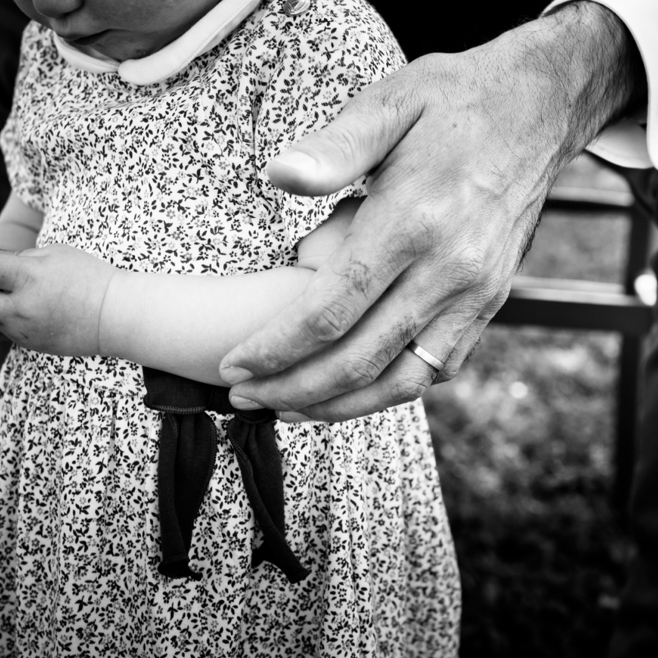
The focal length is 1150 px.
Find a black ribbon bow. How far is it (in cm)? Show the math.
Location: (199, 464)
Opposite edges: (167, 372), (290, 581)
Span in pixels = √((290 − 167)² + (581 − 372)²) = 243 px
True span ≈ 15.0 cm
Distance = focal length × true span ÷ span in pixels = 1150 × 15.0 ÷ 243 = 71.0 cm
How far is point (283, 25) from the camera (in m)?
0.70
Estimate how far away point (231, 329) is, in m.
0.69
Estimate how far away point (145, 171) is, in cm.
72.2
